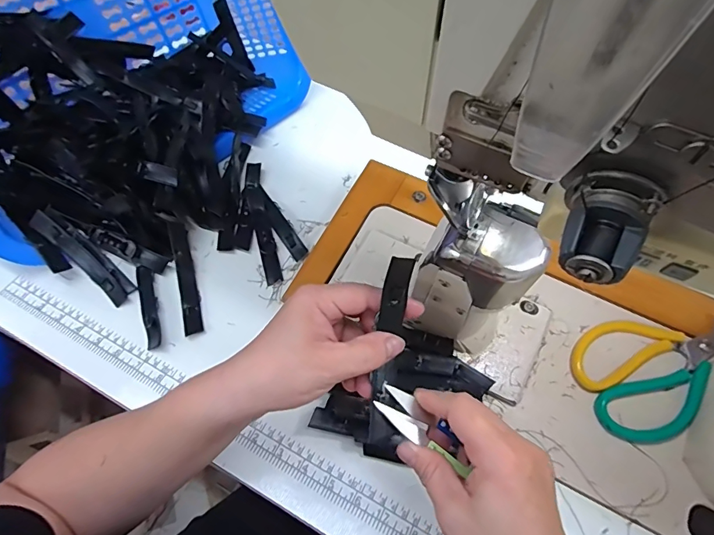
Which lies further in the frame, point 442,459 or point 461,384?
point 461,384

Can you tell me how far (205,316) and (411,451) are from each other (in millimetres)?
254

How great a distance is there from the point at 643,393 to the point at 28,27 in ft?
2.285

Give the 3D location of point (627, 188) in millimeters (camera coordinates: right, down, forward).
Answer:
(83, -24, 138)

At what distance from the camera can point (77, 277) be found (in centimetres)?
46.0

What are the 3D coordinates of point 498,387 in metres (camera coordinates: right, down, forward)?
(0.129, 0.109, 0.407)

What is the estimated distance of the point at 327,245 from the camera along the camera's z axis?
48.1 cm

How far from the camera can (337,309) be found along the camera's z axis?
280mm

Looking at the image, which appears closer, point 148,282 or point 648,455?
point 648,455

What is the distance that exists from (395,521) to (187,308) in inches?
10.63

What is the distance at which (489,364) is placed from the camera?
16.31 inches

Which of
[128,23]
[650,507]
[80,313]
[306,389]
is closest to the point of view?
[306,389]

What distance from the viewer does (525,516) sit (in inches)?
9.08

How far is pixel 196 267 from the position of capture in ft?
1.548

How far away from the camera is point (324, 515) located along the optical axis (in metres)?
0.357

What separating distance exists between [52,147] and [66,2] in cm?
19.0

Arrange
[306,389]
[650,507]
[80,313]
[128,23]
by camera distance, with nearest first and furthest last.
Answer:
[306,389] < [650,507] < [80,313] < [128,23]

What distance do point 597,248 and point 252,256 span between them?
395mm

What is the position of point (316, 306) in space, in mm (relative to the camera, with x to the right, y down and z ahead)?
(-25, 24, 274)

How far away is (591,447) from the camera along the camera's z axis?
389mm

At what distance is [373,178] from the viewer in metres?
0.510

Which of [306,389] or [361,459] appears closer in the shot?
[306,389]

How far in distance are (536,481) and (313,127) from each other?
495 millimetres
